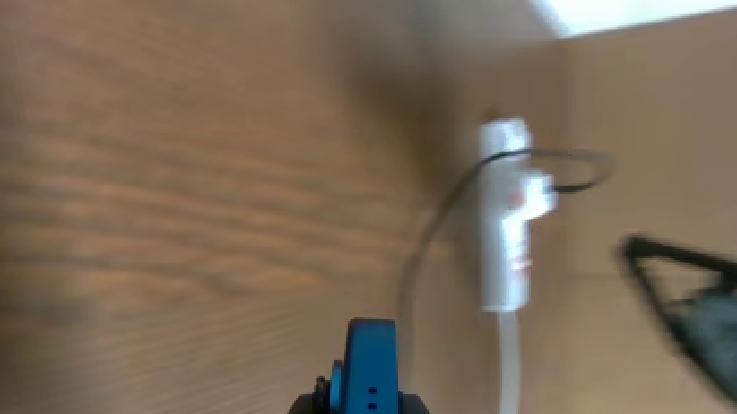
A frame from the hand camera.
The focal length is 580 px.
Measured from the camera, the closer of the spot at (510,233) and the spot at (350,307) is the spot at (350,307).
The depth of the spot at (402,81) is 47.1 cm.
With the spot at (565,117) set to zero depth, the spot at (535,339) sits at -18.6 cm.
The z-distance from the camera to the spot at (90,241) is 22.7 cm.
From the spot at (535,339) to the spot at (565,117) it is 40.1 cm.
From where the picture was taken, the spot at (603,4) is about 88.2 cm away.
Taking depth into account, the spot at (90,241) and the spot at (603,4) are 86.2 cm apart.
